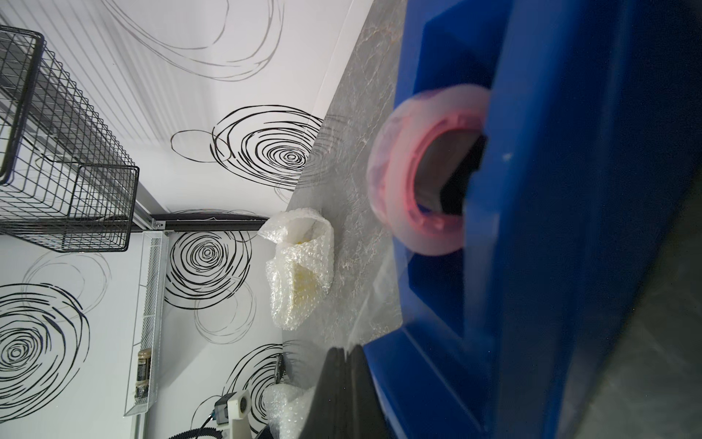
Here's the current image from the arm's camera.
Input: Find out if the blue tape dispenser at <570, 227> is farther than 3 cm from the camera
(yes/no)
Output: yes
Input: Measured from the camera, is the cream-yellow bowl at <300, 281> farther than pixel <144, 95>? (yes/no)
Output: no
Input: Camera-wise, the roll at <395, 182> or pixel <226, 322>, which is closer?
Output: The roll at <395, 182> is nearer the lens.
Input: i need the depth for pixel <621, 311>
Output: About 0.075 m.
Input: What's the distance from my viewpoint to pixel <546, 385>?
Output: Approximately 0.075 m.
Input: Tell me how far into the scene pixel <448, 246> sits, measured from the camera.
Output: About 0.076 m from the camera.
